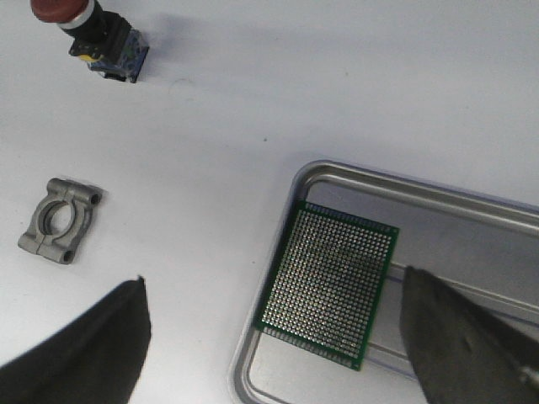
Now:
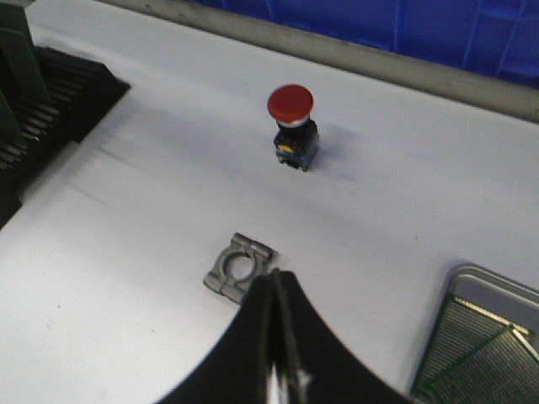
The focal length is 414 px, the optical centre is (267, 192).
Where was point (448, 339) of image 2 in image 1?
[299, 257]
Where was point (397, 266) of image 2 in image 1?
[243, 179]
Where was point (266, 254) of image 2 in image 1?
[87, 198]
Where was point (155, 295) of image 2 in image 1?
out of view
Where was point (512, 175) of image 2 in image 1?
[377, 34]
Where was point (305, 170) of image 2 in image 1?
[133, 81]
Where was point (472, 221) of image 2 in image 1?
[329, 105]
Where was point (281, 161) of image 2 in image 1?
[104, 75]
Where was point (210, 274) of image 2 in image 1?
[26, 235]
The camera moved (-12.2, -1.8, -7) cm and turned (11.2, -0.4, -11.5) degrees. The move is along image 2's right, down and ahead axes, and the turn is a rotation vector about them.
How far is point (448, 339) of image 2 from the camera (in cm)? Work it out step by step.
Match in image 1: (299, 257)
Lens distortion: small
Without the rotation = (299, 257) rotated by (-11.2, 0.4, 11.5) degrees = (281, 349)
Shift in x = 281 - 448 = -167 px
Pixels from centre = 281 - 267 = 14 px
Depth = (focal length * move right - pixels from centre * move ahead) / shift = (414 * (-12.2) - 14 * (-7)) / (-167) = (-5050.8 - (-98)) / (-167) = -4952.8 / (-167) = 29.7 cm
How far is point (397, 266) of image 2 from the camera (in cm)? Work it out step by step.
Match in image 1: (243, 179)
Lens distortion: small
Without the rotation = (243, 179) rotated by (-11.2, 0.4, 11.5) degrees = (241, 256)
Shift in x = 241 - 397 = -156 px
Pixels from centre = 241 - 267 = -26 px
Depth = (focal length * move right - pixels from centre * move ahead) / shift = (414 * (-12.2) - (-26) * (-7)) / (-156) = (-5050.8 - 182) / (-156) = -5232.8 / (-156) = 33.5 cm
